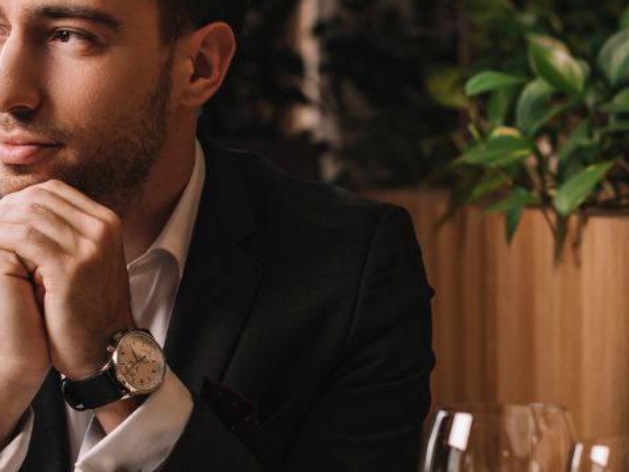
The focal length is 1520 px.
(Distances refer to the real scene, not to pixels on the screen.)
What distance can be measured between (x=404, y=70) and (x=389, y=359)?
8.35 feet

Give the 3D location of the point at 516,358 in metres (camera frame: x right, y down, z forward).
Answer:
(0.27, 0.17, 2.09)

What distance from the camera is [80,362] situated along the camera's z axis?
126cm

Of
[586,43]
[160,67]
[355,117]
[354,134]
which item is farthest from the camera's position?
[354,134]

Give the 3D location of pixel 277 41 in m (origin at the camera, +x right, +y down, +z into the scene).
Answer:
(-0.09, -0.48, 3.77)

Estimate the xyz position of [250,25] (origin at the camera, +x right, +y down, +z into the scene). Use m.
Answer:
(-0.16, -0.53, 3.83)

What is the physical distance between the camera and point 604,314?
64.6 inches

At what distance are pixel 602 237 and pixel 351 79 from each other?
97.2 inches

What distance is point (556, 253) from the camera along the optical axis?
180cm

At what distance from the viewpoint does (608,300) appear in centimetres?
163

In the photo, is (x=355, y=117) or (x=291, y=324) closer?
(x=291, y=324)

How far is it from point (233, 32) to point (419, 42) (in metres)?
2.48

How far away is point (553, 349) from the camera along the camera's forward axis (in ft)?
6.15

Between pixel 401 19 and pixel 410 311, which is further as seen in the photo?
pixel 401 19

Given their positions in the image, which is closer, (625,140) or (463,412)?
(463,412)

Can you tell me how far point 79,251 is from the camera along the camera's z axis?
127 centimetres

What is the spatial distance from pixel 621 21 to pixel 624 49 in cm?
10

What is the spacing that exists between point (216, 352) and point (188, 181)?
0.22 meters

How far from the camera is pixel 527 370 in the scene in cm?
204

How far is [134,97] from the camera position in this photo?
146 cm

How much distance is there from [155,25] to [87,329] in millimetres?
368

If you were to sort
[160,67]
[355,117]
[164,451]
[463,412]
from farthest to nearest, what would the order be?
[355,117]
[160,67]
[164,451]
[463,412]

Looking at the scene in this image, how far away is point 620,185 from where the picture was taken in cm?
186
